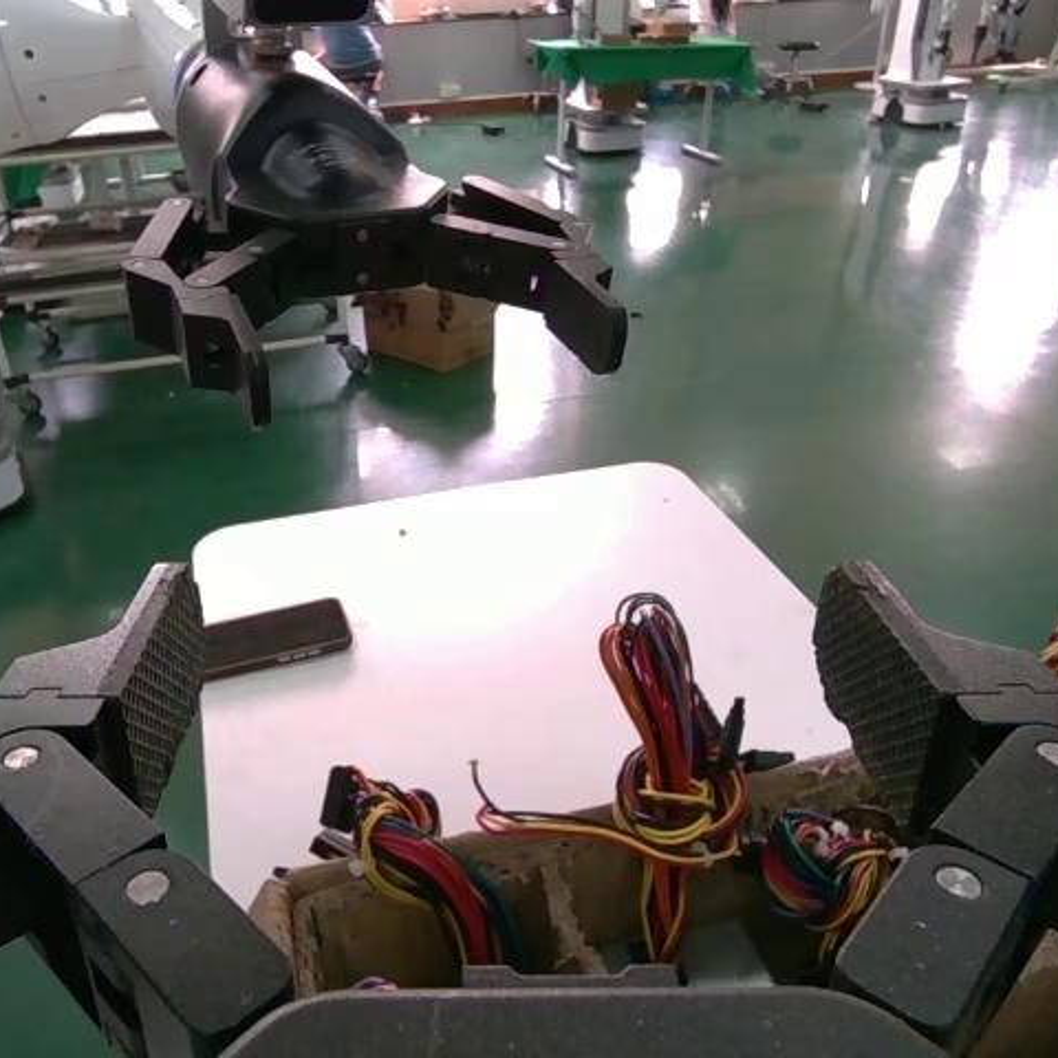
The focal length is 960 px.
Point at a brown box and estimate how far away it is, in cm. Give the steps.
Pixel: (424, 325)
Opposite edges: (363, 313), (492, 342)
Apparent size = sqrt((492 - 363)^2 + (342 - 313)^2) = 132 px
Real size ≈ 44.9 cm
Distance = focal length * real size / apparent size = 960 * 44.9 / 132 = 326.5 cm
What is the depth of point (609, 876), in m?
0.383
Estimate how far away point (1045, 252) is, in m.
4.163
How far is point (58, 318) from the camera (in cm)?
364.5
